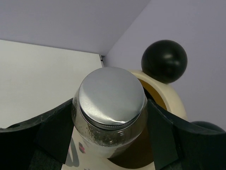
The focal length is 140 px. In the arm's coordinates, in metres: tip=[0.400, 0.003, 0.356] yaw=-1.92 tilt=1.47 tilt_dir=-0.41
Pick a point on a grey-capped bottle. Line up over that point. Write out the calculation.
Grey-capped bottle: at (110, 97)
Where the gripper would land: (110, 101)
Error right in the image ≈ -0.019 m
Error up in the image ≈ -0.017 m (as if seen from straight overhead; perspective puts the point's pixel above the landing spot)
Image right, in the arm's axes = (cos(yaw), sin(yaw)) = (cos(-1.92), sin(-1.92)) = (-0.342, -0.940)
Image up, in the arm's axes = (-sin(yaw), cos(yaw)) = (0.940, -0.342)
Move = error right × image right + error up × image up = -0.019 × (-0.342, -0.940) + (-0.017) × (0.940, -0.342) = (-0.009, 0.024) m
Target = tip + move = (0.400, 0.003) + (-0.009, 0.024) = (0.391, 0.027) m
Length of the move = √((-0.009)² + 0.024²) = 0.026 m
Lined up before moving (within 0.02 m)? 0.026 ≥ 0.02, so no
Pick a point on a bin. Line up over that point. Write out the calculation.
Bin: at (175, 100)
Where the gripper would land: (110, 101)
Error right in the image ≈ 0.115 m
Error up in the image ≈ 0.030 m
Image right, in the arm's axes = (cos(yaw), sin(yaw)) = (cos(-1.92), sin(-1.92)) = (-0.342, -0.940)
Image up, in the arm's axes = (-sin(yaw), cos(yaw)) = (0.940, -0.342)
Move = error right × image right + error up × image up = 0.115 × (-0.342, -0.940) + 0.030 × (0.940, -0.342) = (-0.011, -0.118) m
Target = tip + move = (0.400, 0.003) + (-0.011, -0.118) = (0.389, -0.115) m
Length of the move = √((-0.011)² + (-0.118)²) = 0.119 m
Lined up before moving (within 0.02 m)? 0.119 ≥ 0.02, so no
